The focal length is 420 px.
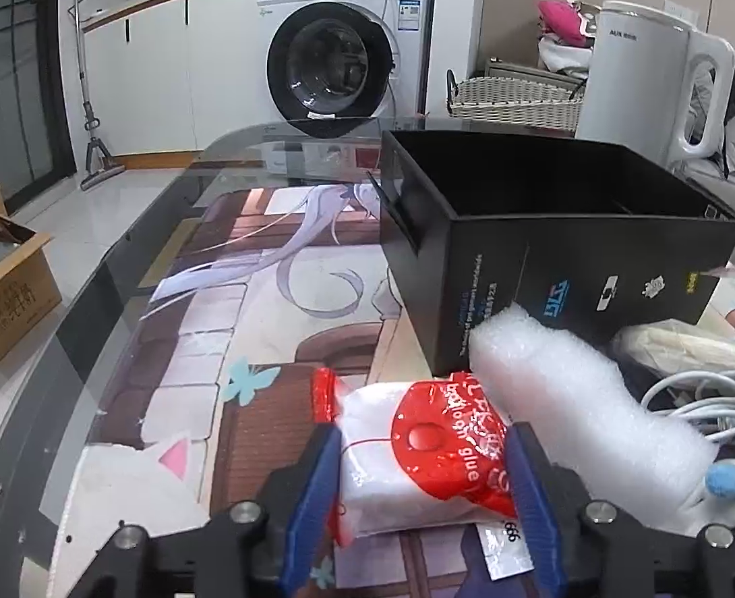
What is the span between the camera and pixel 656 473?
9.2 cm

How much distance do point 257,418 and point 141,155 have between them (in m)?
2.201

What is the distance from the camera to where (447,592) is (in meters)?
0.101

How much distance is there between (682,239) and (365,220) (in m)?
0.206

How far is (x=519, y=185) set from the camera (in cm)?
25.4

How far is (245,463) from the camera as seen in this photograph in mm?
141

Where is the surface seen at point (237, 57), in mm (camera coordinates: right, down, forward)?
(-556, -969, 1413)

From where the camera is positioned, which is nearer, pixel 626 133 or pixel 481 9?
pixel 626 133

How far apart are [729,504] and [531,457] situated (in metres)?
0.093

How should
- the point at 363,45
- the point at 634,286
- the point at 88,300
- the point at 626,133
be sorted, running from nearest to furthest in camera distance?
1. the point at 634,286
2. the point at 88,300
3. the point at 626,133
4. the point at 363,45

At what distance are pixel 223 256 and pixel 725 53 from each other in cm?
54.7

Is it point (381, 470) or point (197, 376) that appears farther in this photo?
point (197, 376)

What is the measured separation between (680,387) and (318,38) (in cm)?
150.8

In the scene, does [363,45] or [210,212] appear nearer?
[210,212]

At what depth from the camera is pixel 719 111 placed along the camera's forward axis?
0.318 meters

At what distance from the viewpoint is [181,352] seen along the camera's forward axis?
0.620 ft

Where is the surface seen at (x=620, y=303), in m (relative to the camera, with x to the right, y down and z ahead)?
(0.119, 0.001, 0.170)

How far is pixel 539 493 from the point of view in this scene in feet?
0.259

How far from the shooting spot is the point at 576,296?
160 mm

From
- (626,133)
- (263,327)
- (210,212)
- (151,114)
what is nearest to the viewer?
(263,327)

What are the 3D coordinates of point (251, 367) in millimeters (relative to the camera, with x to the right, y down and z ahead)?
(-53, 30, 181)

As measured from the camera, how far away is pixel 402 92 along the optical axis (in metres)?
1.282

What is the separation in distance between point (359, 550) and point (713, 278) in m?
0.233
